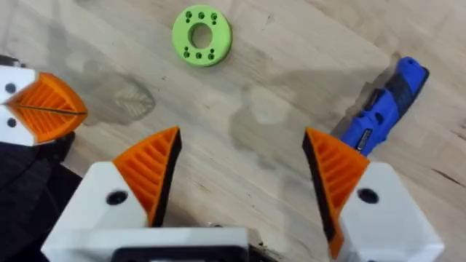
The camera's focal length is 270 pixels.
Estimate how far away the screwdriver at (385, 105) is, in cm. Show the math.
True size ≈ 5.0 cm
Edge pixels: (371, 95), (401, 117)
Size in pixels = √((401 − 371)² + (117 − 95)²) = 37 px
Depth = focal length × true size ÷ size in pixels = 270 × 5.0 ÷ 37 = 36.5 cm
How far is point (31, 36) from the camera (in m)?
0.454
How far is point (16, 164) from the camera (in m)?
1.494
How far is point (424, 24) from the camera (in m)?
0.378
